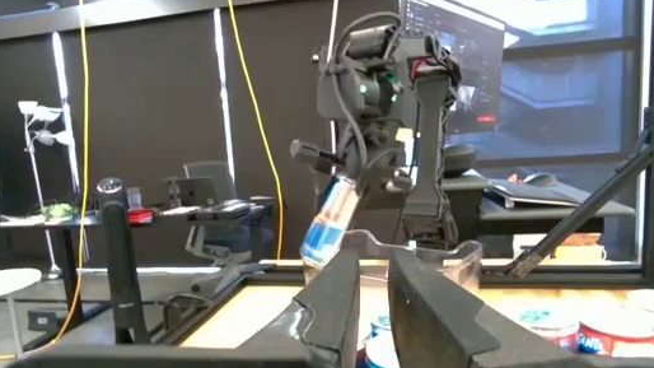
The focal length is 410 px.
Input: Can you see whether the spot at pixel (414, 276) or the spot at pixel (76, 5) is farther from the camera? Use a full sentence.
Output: Measured from the camera, the farther of the spot at pixel (414, 276) and the spot at pixel (76, 5) is the spot at pixel (76, 5).
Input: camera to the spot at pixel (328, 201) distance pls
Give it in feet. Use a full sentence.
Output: The depth of the spot at pixel (328, 201) is 1.8 feet.
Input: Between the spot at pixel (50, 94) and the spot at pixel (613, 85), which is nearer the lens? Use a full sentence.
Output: Measured from the camera, the closer of the spot at pixel (613, 85) and the spot at pixel (50, 94) is the spot at pixel (613, 85).
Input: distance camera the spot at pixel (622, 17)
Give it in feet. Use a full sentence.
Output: From the lens, the spot at pixel (622, 17) is about 9.4 feet away.
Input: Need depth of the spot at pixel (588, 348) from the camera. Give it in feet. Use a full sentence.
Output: From the lens, the spot at pixel (588, 348) is about 1.0 feet away.
